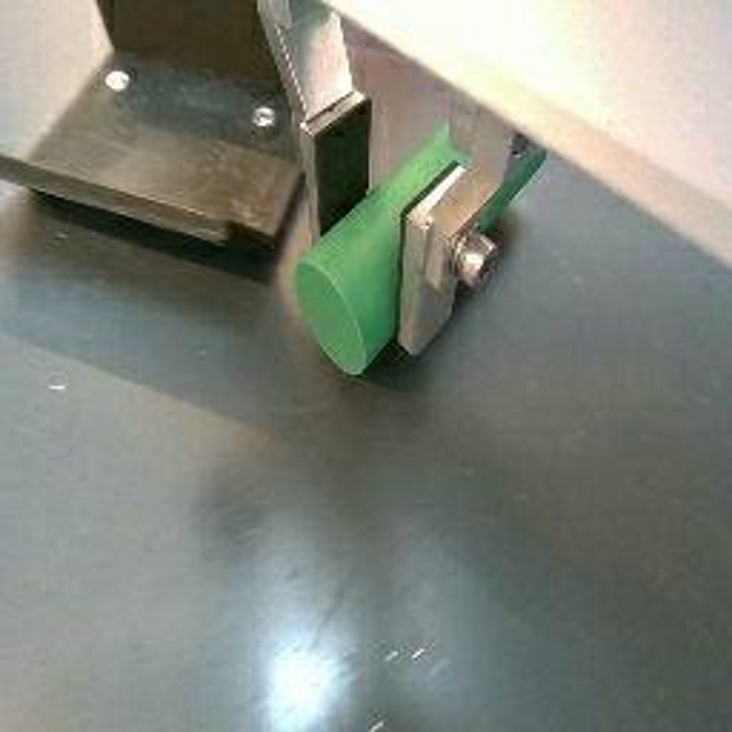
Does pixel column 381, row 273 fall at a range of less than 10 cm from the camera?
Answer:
Nope.
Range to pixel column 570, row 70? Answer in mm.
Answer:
62 mm.
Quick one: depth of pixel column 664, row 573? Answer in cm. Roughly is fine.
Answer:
13 cm.
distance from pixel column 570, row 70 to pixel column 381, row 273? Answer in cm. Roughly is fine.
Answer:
7 cm.
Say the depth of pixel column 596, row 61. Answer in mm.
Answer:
60 mm.
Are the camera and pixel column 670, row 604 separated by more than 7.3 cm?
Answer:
Yep.
